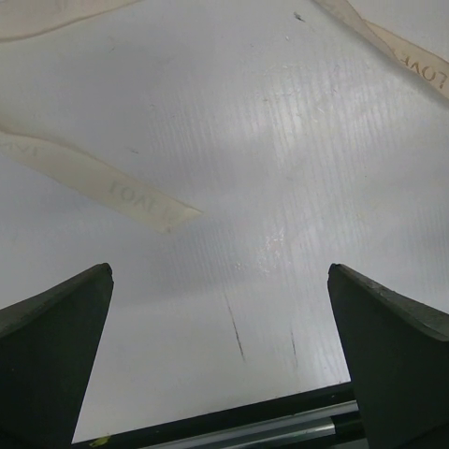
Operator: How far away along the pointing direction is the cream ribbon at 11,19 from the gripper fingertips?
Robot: 0.151 m
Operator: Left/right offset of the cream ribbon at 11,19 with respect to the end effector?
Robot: 0.123 m to the left
